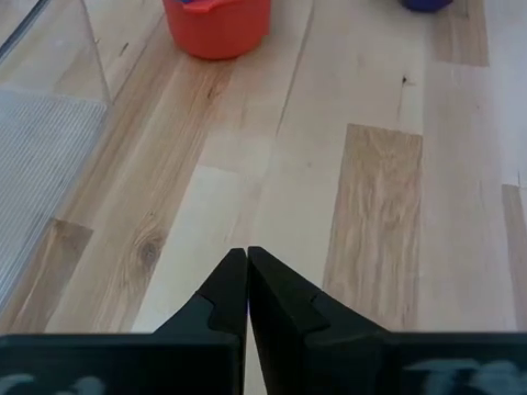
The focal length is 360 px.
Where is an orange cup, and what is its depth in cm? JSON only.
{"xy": [220, 27], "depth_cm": 23.6}
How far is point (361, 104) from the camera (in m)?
0.237
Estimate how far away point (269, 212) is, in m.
0.202
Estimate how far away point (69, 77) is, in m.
0.271
